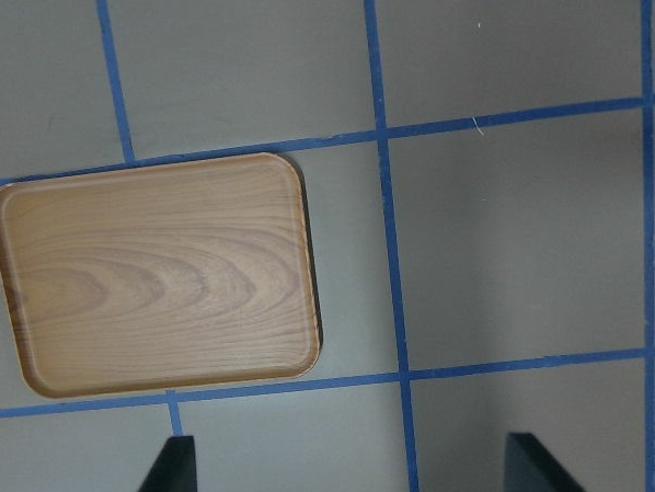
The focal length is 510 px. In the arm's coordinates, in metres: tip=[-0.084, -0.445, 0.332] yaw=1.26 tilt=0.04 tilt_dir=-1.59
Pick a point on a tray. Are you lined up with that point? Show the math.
Tray: at (163, 275)
Where the gripper would land: (337, 279)
Offset right in the image ~ -0.173 m
Offset up in the image ~ 0.006 m
Image right, in the arm's axes = (cos(yaw), sin(yaw)) = (cos(1.26), sin(1.26)) = (0.306, 0.952)
Image up, in the arm's axes = (-sin(yaw), cos(yaw)) = (-0.952, 0.306)
Move = offset right * image right + offset up * image up = -0.173 * (0.306, 0.952) + 0.006 * (-0.952, 0.306) = (-0.059, -0.163) m
New position = tip + move = (-0.084, -0.445) + (-0.059, -0.163) = (-0.143, -0.608) m
Distance to move = sqrt((-0.059)**2 + (-0.163)**2) = 0.173 m
Lined up (within 0.02 m)? 0.173 >= 0.02, so no
